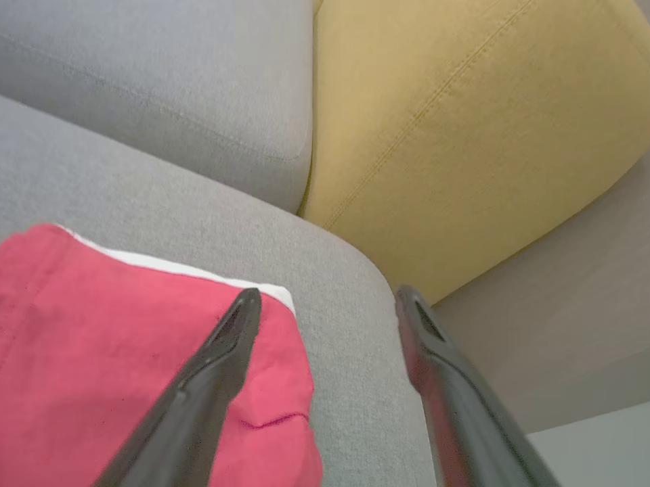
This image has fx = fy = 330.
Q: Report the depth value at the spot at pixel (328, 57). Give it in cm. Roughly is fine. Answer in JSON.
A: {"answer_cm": 70}
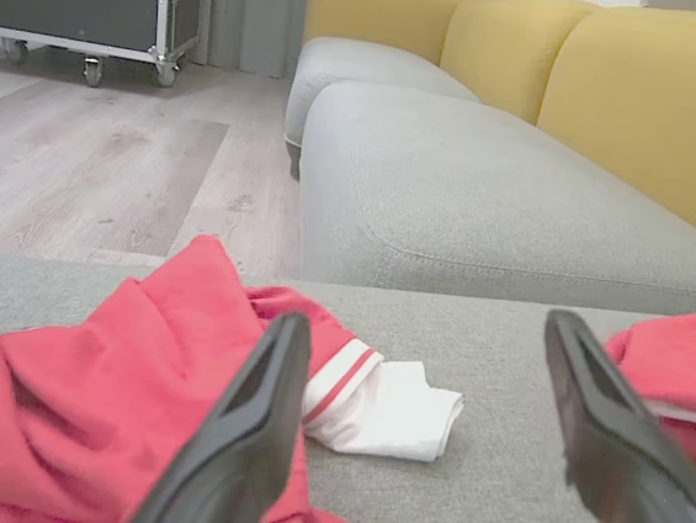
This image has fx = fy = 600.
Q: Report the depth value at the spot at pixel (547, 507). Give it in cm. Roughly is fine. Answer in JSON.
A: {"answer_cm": 23}
